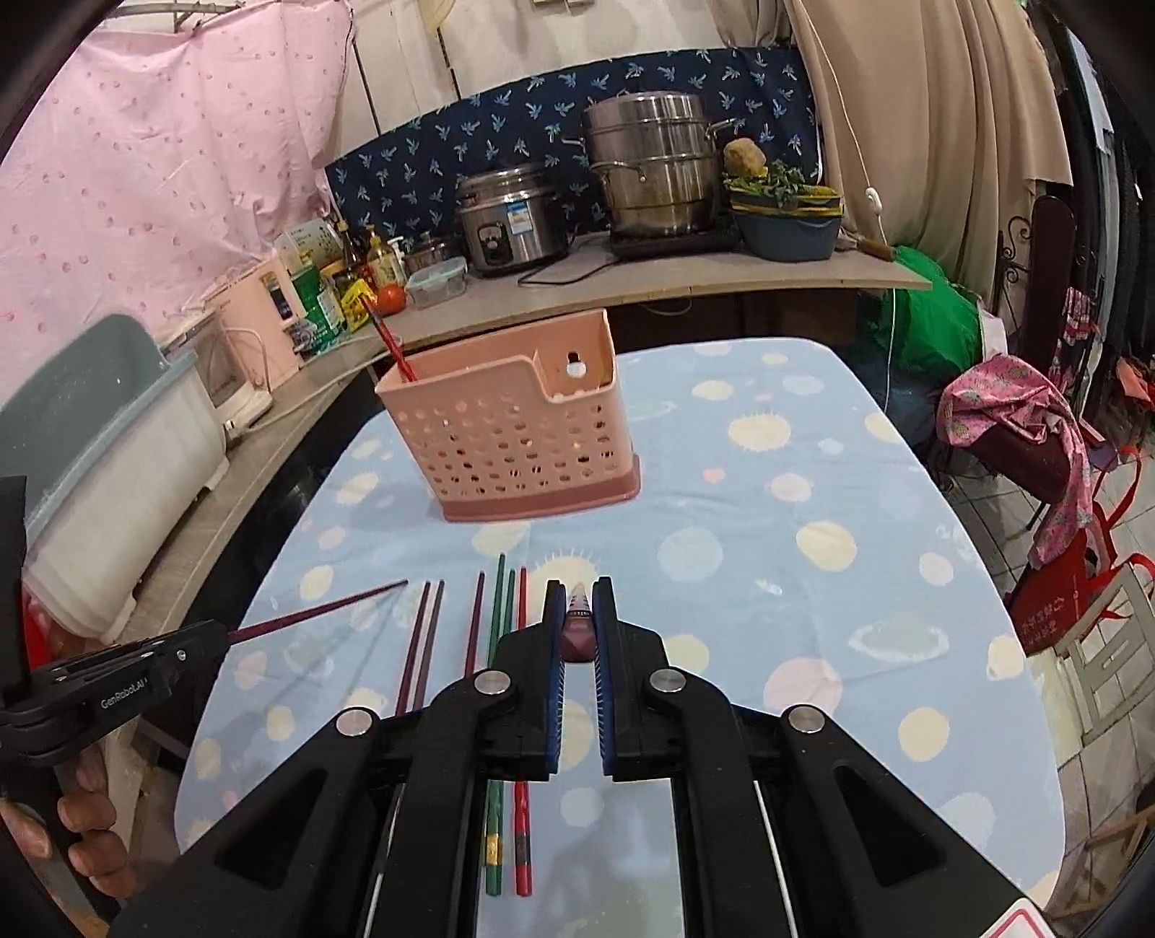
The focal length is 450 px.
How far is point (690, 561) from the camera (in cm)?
31.1
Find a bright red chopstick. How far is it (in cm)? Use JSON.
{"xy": [523, 867], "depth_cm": 17.4}
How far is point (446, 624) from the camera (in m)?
0.32
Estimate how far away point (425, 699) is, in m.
0.27
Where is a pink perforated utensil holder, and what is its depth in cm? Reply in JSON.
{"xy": [503, 428], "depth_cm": 33.1}
